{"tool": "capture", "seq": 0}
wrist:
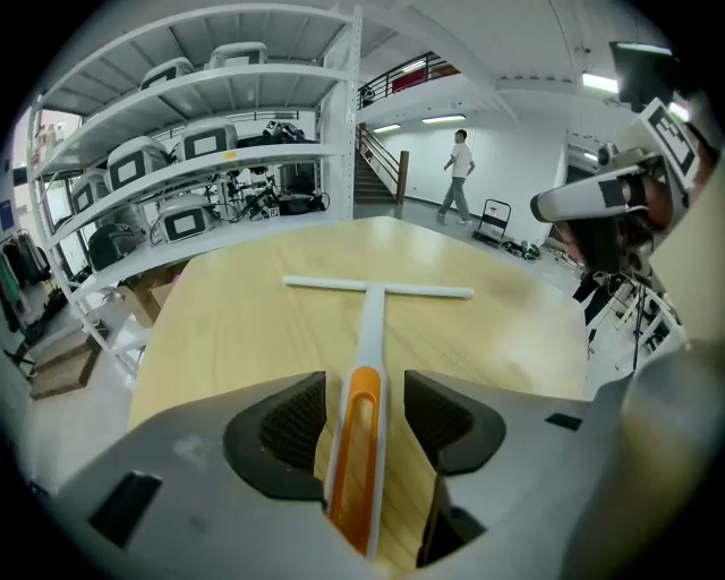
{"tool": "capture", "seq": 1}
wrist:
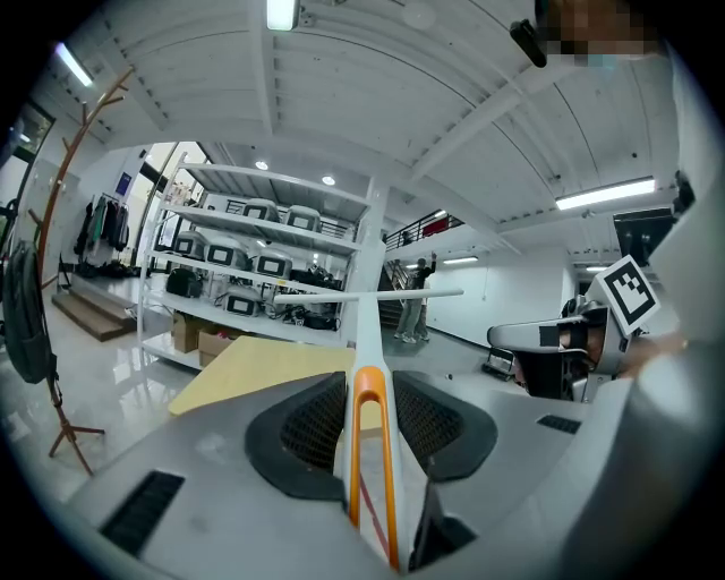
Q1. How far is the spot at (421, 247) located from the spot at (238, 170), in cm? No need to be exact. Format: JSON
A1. {"estimate_cm": 472}

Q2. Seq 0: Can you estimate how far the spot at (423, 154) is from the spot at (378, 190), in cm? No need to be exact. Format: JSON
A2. {"estimate_cm": 190}

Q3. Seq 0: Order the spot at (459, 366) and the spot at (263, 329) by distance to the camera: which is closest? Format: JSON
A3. {"estimate": "spot at (459, 366)"}

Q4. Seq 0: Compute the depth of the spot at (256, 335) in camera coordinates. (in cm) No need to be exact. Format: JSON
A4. {"estimate_cm": 15}

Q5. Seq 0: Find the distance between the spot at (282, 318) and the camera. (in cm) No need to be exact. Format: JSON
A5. {"estimate_cm": 17}

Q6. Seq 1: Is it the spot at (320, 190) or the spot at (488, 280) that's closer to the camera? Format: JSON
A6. {"estimate": "spot at (320, 190)"}

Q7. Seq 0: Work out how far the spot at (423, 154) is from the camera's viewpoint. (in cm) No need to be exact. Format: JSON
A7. {"estimate_cm": 397}

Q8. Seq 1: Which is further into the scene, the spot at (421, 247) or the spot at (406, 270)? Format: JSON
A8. {"estimate": "spot at (406, 270)"}

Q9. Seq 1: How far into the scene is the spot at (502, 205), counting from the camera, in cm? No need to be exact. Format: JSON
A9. {"estimate_cm": 214}

